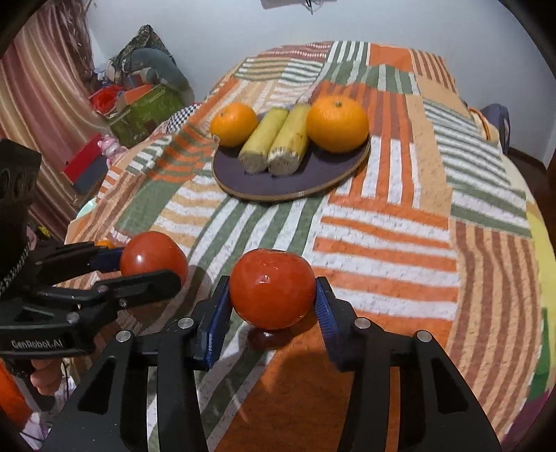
Query: Given 300 mm, is the spot at (352, 241) nearer the camera than that? True or false?
Result: True.
Query: which one is more distant the spot at (209, 384) or the spot at (263, 152)
Result: spot at (263, 152)
Query: farther from camera: the spot at (214, 102) or the spot at (104, 165)?
Result: spot at (104, 165)
